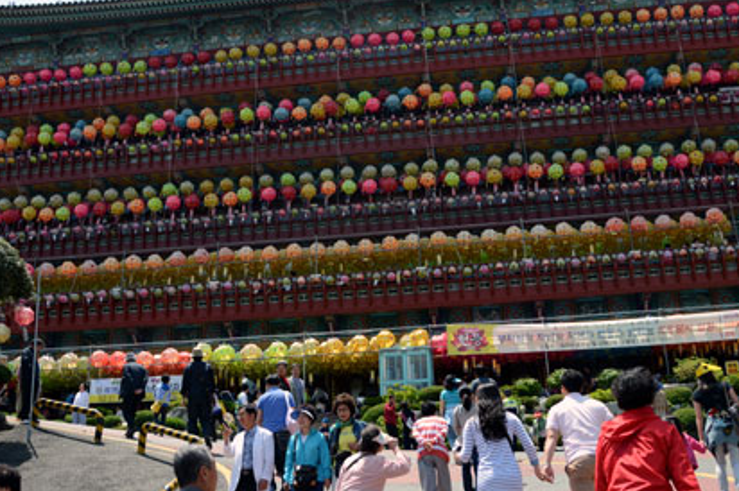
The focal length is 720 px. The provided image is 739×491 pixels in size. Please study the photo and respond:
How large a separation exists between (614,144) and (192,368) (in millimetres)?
25059

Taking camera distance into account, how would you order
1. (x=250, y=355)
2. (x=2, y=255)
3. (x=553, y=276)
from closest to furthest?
(x=2, y=255)
(x=250, y=355)
(x=553, y=276)

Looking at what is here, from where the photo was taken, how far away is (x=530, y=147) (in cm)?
3350

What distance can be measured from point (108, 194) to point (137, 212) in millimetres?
2023

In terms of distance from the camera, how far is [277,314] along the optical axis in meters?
29.5

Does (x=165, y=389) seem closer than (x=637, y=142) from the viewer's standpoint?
Yes

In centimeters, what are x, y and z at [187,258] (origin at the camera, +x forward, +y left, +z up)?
(3130, 784, -57)

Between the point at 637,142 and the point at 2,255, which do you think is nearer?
the point at 2,255

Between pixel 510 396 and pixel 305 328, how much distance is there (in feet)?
47.6

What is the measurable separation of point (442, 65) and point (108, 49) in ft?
59.5

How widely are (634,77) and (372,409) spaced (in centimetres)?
2279

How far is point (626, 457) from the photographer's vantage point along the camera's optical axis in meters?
4.57

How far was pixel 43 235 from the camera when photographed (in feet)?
111

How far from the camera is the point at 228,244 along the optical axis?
32507 millimetres

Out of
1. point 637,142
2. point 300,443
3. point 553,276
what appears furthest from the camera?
point 637,142

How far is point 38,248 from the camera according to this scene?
33.8 metres

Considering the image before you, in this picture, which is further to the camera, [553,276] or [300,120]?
[300,120]

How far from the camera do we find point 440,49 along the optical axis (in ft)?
111

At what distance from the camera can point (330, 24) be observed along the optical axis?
3695 cm

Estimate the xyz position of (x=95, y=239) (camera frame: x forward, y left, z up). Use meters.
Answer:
(33.55, 12.58, 0.31)

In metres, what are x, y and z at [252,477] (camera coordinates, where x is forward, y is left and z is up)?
(8.14, 1.31, -2.59)

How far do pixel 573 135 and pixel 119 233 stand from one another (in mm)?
21284

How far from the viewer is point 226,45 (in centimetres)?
3744
